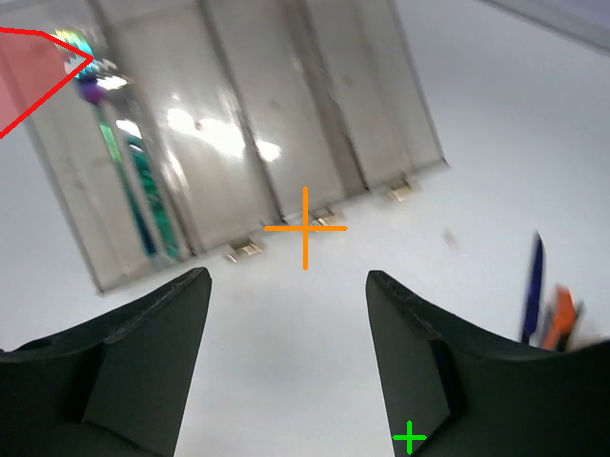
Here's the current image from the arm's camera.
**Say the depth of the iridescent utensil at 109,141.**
It's 34.3 cm away.

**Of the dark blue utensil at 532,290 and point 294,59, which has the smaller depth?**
Point 294,59 is nearer.

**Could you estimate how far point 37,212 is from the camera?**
Around 33.9 cm.

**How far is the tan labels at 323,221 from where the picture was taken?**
The tan labels at 323,221 sits about 38.2 cm away.

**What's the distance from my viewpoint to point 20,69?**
Depth: 33.0 cm.

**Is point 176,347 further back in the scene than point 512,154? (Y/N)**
N

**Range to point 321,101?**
Around 37.3 cm.

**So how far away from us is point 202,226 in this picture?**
The depth is 36.2 cm.

